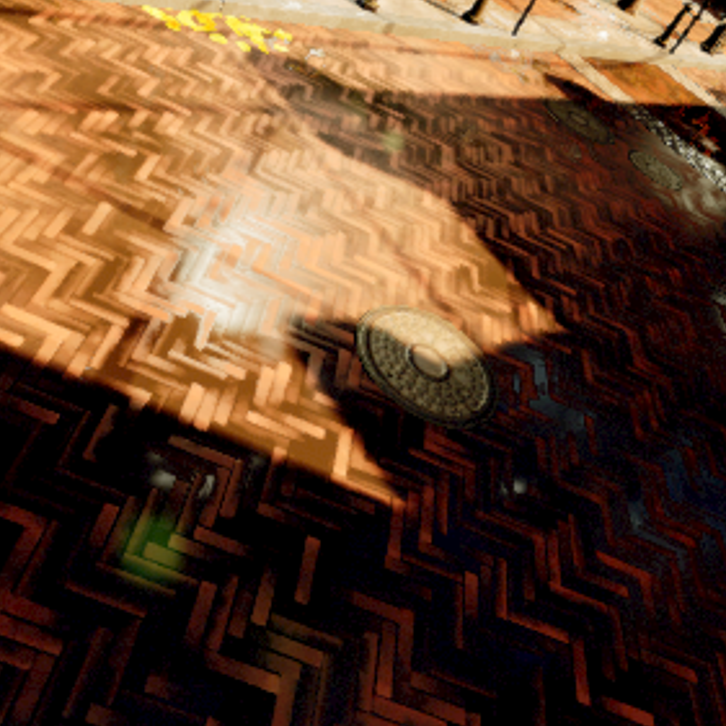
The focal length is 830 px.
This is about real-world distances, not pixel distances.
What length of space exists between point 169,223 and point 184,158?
2.67 ft

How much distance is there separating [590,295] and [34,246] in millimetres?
4564

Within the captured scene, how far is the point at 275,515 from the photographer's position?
420 centimetres

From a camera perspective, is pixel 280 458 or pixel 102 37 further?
pixel 102 37

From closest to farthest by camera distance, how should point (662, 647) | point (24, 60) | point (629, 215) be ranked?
point (662, 647), point (24, 60), point (629, 215)

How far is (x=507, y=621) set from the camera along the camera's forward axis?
14.5 feet

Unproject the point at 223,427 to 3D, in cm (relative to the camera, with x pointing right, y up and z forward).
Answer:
(-73, -30, 441)

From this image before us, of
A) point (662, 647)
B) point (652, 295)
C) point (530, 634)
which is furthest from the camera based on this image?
point (652, 295)

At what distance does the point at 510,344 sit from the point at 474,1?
294 inches

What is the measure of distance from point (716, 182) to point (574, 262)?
15.0ft

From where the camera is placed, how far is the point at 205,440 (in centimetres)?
431

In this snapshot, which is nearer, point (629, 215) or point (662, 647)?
point (662, 647)

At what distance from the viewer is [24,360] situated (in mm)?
4120

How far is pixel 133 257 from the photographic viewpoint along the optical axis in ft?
16.2

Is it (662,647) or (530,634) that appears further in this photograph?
(662,647)

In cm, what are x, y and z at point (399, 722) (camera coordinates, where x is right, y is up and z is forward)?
(15, -148, 381)

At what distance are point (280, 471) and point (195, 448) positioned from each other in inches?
18.1

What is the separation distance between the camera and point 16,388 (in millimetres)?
3999

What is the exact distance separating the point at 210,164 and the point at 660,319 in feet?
13.6

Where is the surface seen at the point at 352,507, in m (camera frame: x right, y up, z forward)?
(-0.06, -0.71, 4.45)

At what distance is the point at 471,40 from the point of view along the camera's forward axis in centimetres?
1045

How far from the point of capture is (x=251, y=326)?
501 centimetres

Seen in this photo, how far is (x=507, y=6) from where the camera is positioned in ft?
39.8
